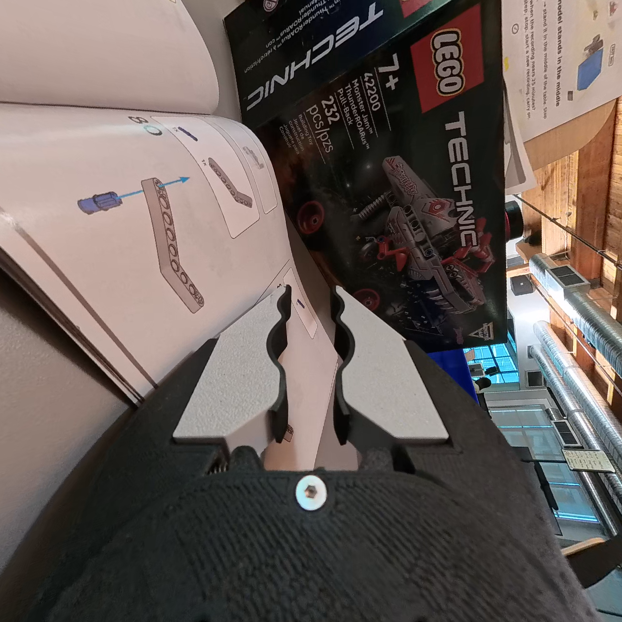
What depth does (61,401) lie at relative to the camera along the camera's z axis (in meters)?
0.066

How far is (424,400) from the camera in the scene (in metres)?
0.072

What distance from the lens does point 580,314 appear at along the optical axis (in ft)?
12.535

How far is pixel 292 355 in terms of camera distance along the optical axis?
0.537ft

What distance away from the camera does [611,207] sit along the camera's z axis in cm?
390.1

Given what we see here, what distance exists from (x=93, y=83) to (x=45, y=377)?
0.087m

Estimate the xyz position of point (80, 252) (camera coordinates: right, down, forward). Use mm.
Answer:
(-59, -15, 67)

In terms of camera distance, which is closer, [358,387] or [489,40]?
[358,387]

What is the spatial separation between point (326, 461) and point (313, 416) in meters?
0.033

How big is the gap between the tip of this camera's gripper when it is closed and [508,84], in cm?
28.5

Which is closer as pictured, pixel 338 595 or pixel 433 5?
pixel 338 595

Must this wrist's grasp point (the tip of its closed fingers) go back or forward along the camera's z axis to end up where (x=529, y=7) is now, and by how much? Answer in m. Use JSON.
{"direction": "forward", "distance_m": 0.071}

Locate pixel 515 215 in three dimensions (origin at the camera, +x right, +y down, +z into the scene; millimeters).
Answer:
(289, -135, 368)

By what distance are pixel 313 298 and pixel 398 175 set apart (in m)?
0.104

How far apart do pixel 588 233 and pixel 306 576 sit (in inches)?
252.08

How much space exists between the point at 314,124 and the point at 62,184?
5.42 inches

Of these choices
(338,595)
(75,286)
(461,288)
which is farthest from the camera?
(461,288)

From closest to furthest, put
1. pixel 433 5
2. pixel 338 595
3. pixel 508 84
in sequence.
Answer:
pixel 338 595
pixel 433 5
pixel 508 84

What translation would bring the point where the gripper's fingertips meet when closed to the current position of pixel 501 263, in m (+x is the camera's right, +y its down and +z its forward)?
(0.147, -0.022, 0.049)

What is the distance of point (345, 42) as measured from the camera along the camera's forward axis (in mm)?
139

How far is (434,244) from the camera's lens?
0.198m

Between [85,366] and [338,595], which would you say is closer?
[338,595]

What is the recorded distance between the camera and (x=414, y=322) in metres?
0.261

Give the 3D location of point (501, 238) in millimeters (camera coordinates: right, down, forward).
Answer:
(138, -52, 189)

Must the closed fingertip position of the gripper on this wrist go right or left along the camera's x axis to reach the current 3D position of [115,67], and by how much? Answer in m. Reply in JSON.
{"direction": "left", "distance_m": 0.064}

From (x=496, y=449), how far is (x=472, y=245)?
0.174 meters

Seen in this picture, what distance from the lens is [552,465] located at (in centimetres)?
488.8
